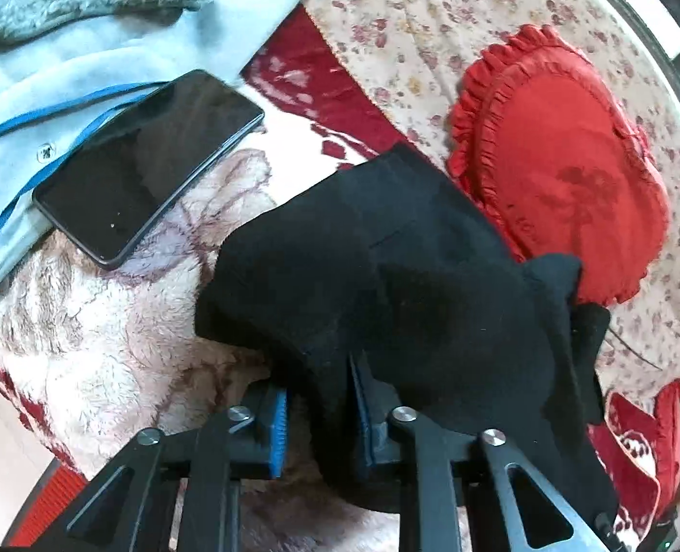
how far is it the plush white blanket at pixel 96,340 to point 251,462 10.2 centimetres
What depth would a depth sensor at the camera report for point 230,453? 6.2 centimetres
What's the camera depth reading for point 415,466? 6.0 centimetres
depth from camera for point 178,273 12.7 centimetres
